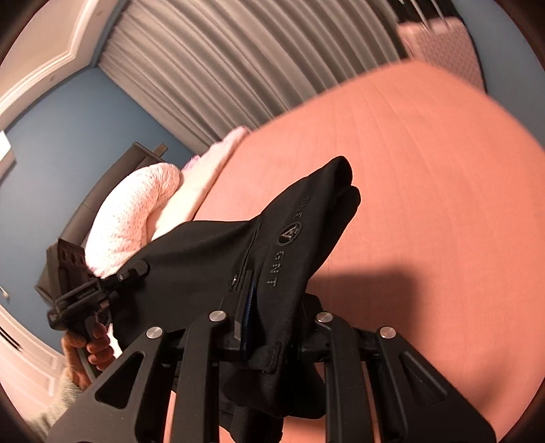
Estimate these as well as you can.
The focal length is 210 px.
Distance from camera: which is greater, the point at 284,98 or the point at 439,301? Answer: point at 284,98
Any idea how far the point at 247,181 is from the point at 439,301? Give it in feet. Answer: 2.3
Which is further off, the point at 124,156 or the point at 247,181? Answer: point at 124,156
